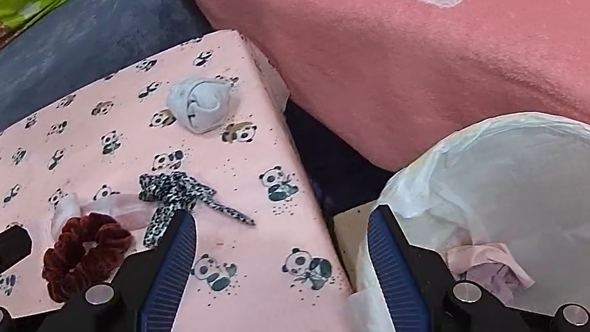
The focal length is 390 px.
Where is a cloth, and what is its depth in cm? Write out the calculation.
Location: (200, 102)
Edge pixels: (194, 132), (201, 77)
Apparent span = sqrt((201 - 194)^2 + (132 - 77)^2) = 55 px
Real span: about 5.3 cm
Depth = focal length * real span / apparent span = 390 * 5.3 / 55 = 37.6 cm
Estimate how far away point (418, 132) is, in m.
0.423
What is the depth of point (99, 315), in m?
0.071
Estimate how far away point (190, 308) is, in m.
0.252
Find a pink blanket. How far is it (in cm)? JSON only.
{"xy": [417, 6], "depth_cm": 36.8}
